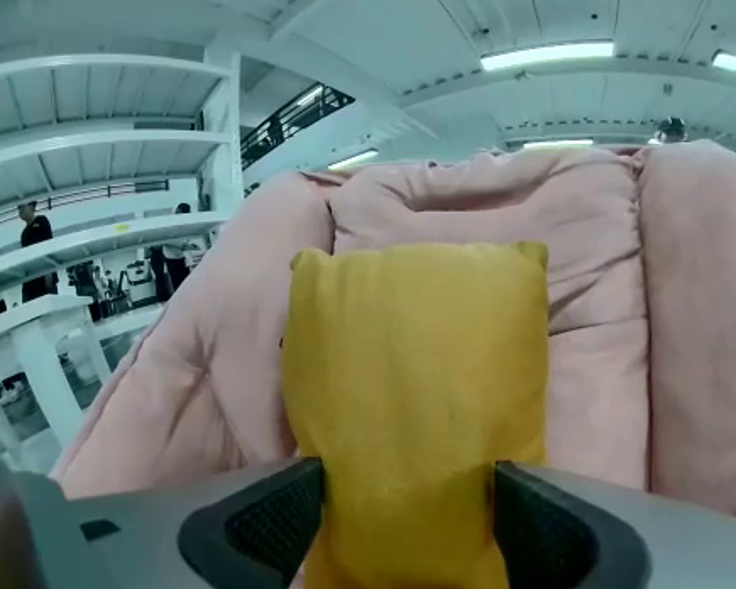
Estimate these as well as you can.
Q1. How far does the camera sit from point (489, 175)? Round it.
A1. Point (489, 175) sits about 24 centimetres away.

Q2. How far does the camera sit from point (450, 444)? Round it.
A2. Point (450, 444) sits about 9 centimetres away.

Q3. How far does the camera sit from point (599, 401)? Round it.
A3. Point (599, 401) sits about 15 centimetres away.

